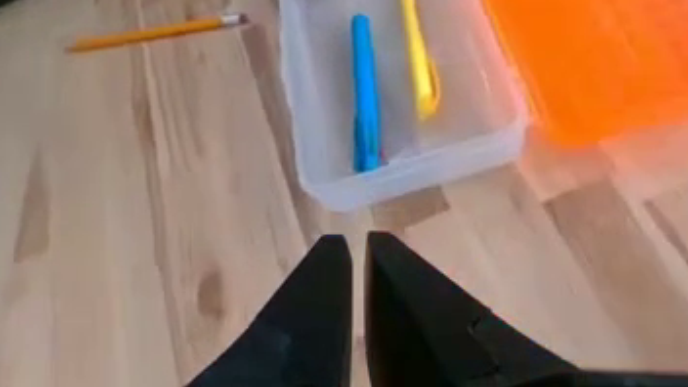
Pixel (165, 319) closer than 0.9 m to the lens? (yes/no) -> Yes.
What's the depth to pixel (135, 255)? -> 0.415 m.
Is pixel (16, 47) further away from the camera than pixel (483, 102)? (yes/no) -> Yes.
I'd like to know which is nearer the camera: pixel (575, 137) or pixel (149, 126). -> Pixel (575, 137).
How far is pixel (190, 217) from me, looking through this camera? -> 0.418 m.
I need the actual distance from pixel (483, 102) to pixel (190, 217), not the on-screen one. -> 0.203 m.
